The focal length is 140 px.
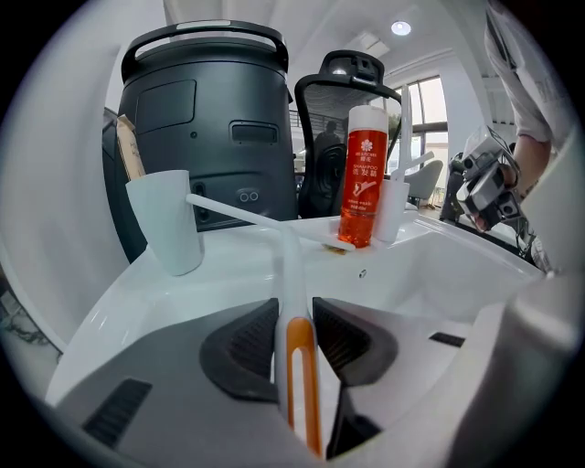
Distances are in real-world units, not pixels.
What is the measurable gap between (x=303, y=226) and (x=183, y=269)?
19.8cm

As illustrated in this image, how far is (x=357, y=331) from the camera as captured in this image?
56mm

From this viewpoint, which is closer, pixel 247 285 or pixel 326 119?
pixel 247 285

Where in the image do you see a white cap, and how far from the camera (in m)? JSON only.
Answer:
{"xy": [368, 119], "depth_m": 0.136}

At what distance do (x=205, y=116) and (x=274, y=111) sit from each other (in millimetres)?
174

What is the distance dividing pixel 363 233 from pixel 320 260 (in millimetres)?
84

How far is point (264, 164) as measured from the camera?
1.065 feet

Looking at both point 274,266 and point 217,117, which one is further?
point 217,117

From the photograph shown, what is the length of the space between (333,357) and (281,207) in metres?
0.359

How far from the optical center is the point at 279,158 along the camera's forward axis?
0.344 meters

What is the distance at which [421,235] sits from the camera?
0.851 ft

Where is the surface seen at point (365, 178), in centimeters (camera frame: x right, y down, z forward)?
(9.8, -7.4, 16.9)

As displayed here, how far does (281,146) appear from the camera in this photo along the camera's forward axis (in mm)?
337

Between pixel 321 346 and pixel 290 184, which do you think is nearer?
pixel 321 346

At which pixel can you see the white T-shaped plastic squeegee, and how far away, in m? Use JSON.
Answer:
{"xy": [291, 270], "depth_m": 0.114}

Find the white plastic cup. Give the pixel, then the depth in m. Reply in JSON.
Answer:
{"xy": [169, 225], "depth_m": 0.120}

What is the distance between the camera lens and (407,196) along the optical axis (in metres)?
0.207

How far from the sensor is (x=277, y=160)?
0.341 metres

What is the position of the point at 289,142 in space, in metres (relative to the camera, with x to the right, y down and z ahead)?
(-0.012, -0.266, 0.360)

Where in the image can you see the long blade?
(242, 218)

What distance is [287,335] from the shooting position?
82mm
